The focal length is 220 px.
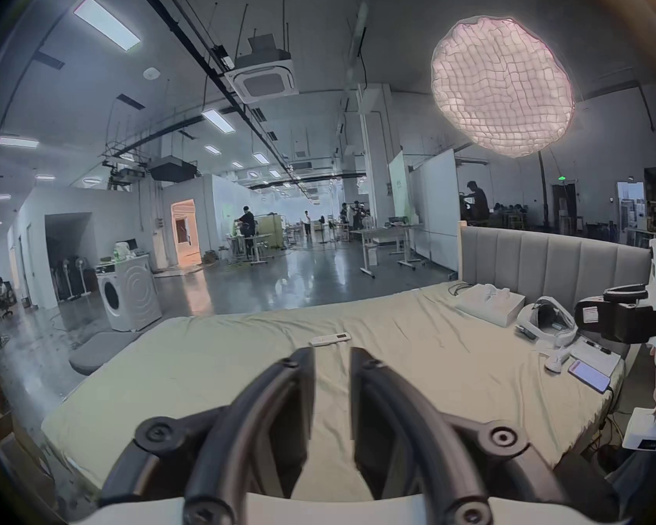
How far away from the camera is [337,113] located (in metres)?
6.660

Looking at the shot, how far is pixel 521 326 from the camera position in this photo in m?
0.586

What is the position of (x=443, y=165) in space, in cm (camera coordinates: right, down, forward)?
(167.5, -141.5, 272.4)

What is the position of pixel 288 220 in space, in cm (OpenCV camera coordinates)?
(-134.7, -143.3, 738.1)

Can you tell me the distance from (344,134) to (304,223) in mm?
3502

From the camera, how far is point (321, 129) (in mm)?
7122

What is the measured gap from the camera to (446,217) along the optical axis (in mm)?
2943

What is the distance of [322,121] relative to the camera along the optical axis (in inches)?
274.78

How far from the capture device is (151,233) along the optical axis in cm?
568.7

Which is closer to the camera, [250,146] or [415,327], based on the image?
[415,327]

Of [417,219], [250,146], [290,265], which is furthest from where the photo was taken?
[250,146]

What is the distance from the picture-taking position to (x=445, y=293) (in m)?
1.113

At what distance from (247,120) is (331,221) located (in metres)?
4.016

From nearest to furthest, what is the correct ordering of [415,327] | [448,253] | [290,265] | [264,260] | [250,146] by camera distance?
1. [415,327]
2. [448,253]
3. [290,265]
4. [264,260]
5. [250,146]

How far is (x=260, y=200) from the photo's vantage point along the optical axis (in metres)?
7.187

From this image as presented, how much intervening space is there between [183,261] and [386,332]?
25.737 ft

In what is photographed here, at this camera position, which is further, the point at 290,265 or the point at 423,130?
the point at 423,130

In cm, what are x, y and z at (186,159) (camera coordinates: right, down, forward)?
(-490.8, -345.4, 604.0)

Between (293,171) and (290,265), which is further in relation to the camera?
(293,171)

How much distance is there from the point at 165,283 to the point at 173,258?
243.3 cm

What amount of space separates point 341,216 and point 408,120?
3991 millimetres

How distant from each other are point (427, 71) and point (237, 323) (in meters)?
7.160

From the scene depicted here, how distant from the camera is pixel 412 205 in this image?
13.617 feet
